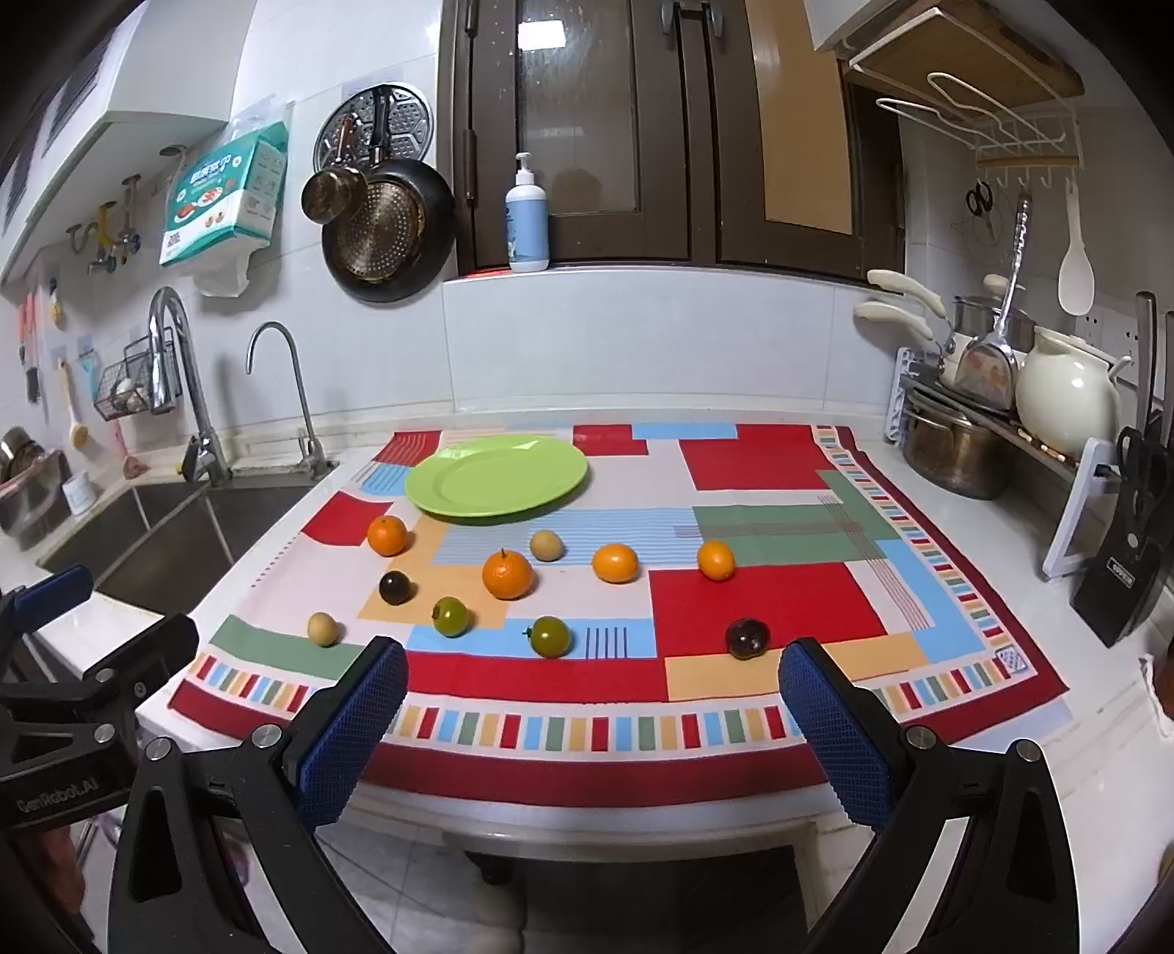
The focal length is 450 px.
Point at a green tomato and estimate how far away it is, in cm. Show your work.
Position in the image: (551, 635)
Edges: (534, 622), (567, 655)
Apparent size = √((567 − 534)² + (655 − 622)²) = 47 px
Physical size ≈ 3.1 cm
Depth = focal length × physical size / apparent size = 450 × 3.1 / 47 = 29.7 cm
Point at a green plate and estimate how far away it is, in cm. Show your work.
Position in the image: (495, 478)
Edges: (404, 487), (587, 465)
Apparent size = √((587 − 404)² + (487 − 465)²) = 184 px
Physical size ≈ 21.7 cm
Depth = focal length × physical size / apparent size = 450 × 21.7 / 184 = 53.1 cm
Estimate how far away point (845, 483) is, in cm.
51.2
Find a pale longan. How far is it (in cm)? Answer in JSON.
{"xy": [322, 629], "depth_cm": 28.9}
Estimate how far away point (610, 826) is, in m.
0.187
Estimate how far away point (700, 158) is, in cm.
52.3
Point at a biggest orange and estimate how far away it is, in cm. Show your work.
Position in the image: (507, 573)
Edges: (489, 557), (526, 594)
Apparent size = √((526 − 489)² + (594 − 557)²) = 52 px
Physical size ≈ 4.1 cm
Depth = focal length × physical size / apparent size = 450 × 4.1 / 52 = 35.5 cm
